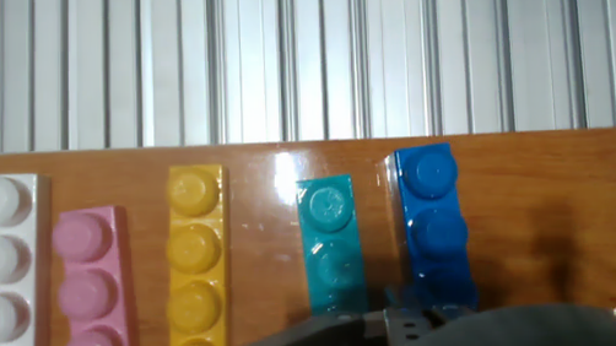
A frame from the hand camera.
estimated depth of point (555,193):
0.338 meters.
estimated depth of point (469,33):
0.349 meters.
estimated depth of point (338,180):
0.293 meters.
